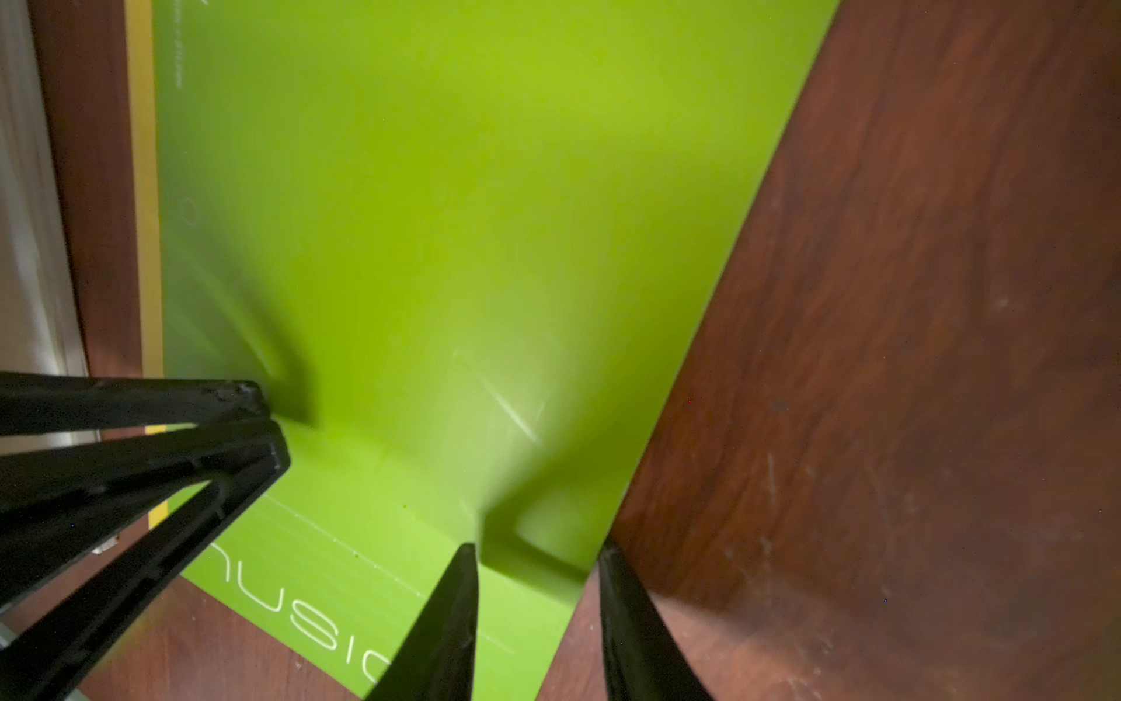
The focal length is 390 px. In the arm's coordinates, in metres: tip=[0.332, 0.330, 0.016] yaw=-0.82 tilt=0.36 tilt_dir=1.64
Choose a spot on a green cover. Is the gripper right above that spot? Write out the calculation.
Green cover: at (424, 211)
Going straight down, the gripper lands at: (554, 562)
Error right in the picture ≈ -0.029 m
Error up in the picture ≈ 0.078 m
Picture right, in the arm's axes = (cos(yaw), sin(yaw)) = (cos(-0.82), sin(-0.82)) = (0.682, -0.731)
Picture up, in the arm's axes = (-sin(yaw), cos(yaw)) = (0.731, 0.682)
Move = error right × picture right + error up × picture up = -0.029 × (0.682, -0.731) + 0.078 × (0.731, 0.682) = (0.037, 0.074) m
Target = tip + move = (0.332, 0.330) + (0.037, 0.074) = (0.369, 0.404) m
Distance to move = √(0.037² + 0.074²) = 0.083 m
Lined up (within 0.02 m)? 0.083 ≥ 0.02, so no
